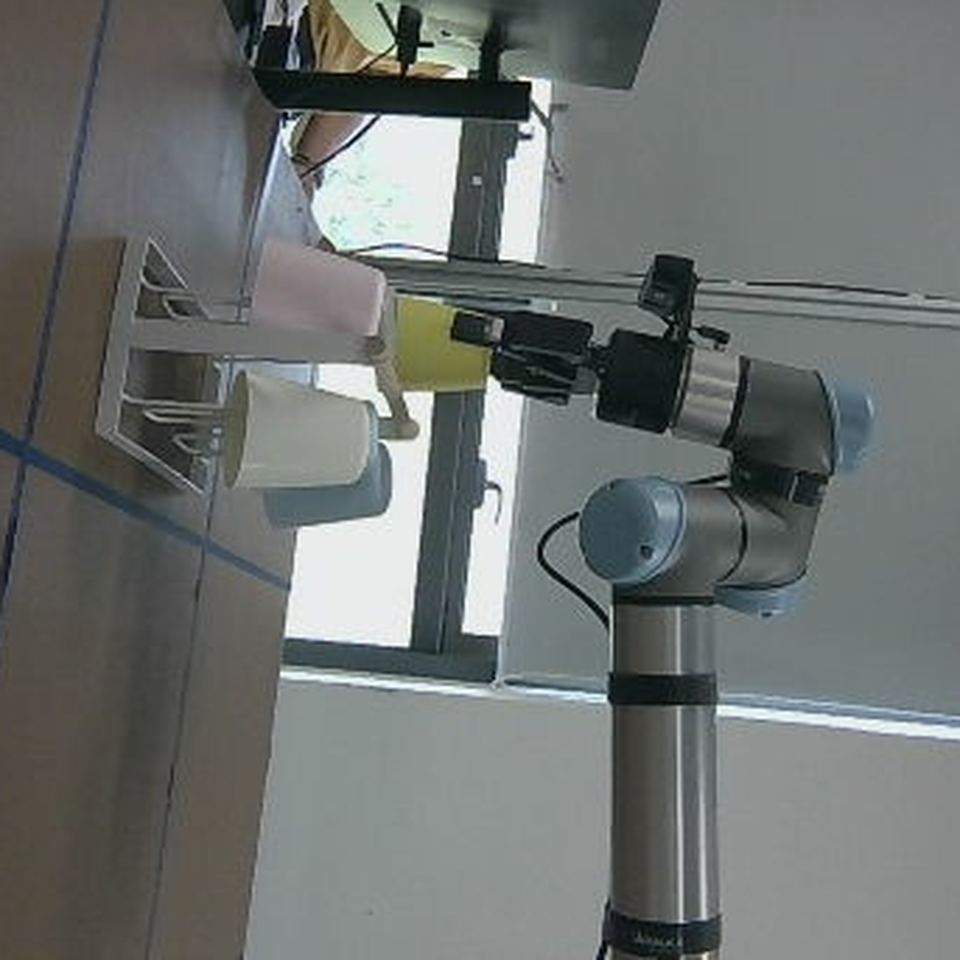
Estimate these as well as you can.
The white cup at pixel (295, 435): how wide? Looks like 64 millimeters.
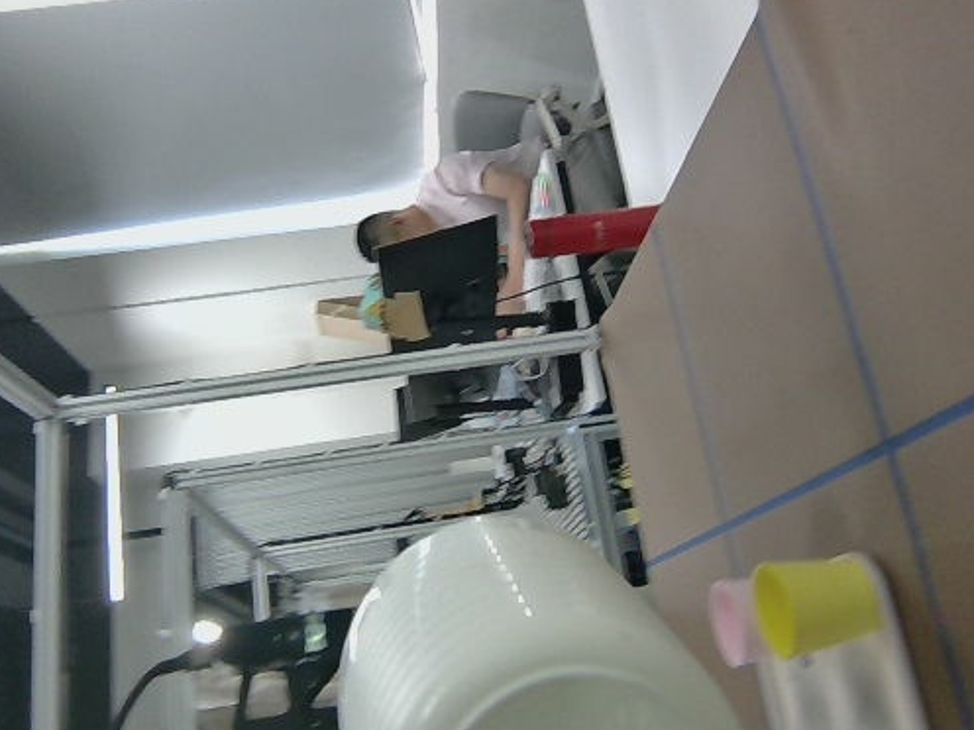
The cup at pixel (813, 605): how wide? Looks like 66 millimeters.
